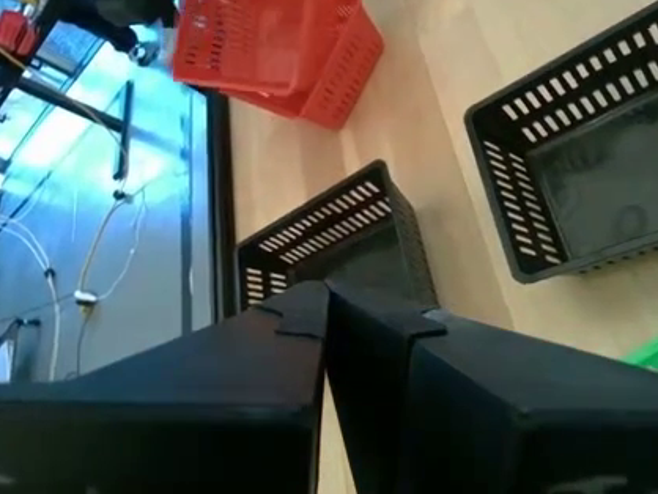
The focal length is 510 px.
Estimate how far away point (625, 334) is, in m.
0.26
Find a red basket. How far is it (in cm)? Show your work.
Position in the image: (254, 22)
Opposite edges: (183, 3), (331, 25)
Size in pixels = √((331 − 183)² + (25 − 3)²) = 150 px
Real size ≈ 12.7 cm
Distance = focal length × real size ÷ size in pixels = 510 × 12.7 ÷ 150 = 43.2 cm
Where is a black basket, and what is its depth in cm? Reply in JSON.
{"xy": [625, 140], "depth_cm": 28.1}
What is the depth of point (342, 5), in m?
0.43
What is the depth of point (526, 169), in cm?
31.5
